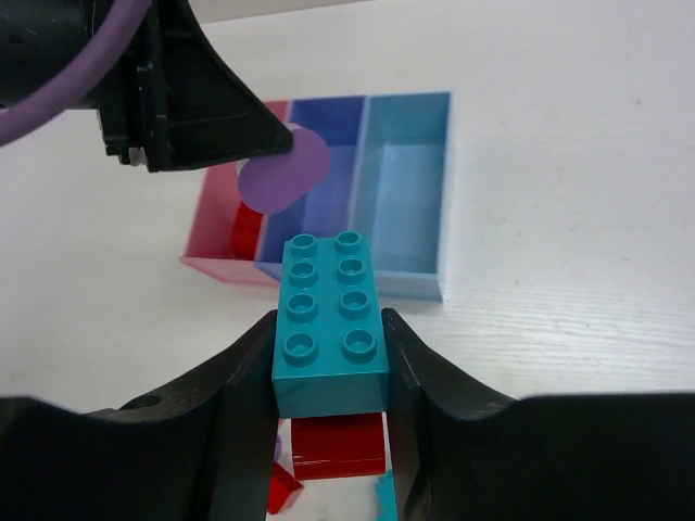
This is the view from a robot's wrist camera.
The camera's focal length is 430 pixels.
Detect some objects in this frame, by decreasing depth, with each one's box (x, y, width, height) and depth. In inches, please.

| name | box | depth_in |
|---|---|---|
| light blue open box | [255, 93, 196, 208] | 16.8 |
| pink open box | [181, 101, 109, 186] | 16.0 |
| red toy block | [230, 202, 33, 58] | 16.0 |
| red toy block | [291, 412, 95, 69] | 5.2 |

